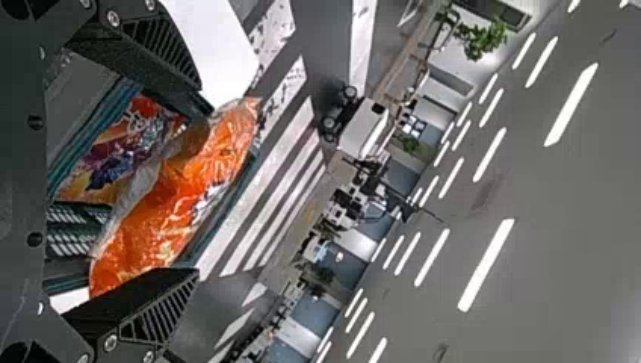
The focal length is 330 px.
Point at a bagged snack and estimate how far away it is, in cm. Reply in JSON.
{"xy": [154, 223], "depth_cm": 25.9}
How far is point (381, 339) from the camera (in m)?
6.212
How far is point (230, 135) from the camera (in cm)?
25.7
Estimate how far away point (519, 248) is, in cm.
349.8
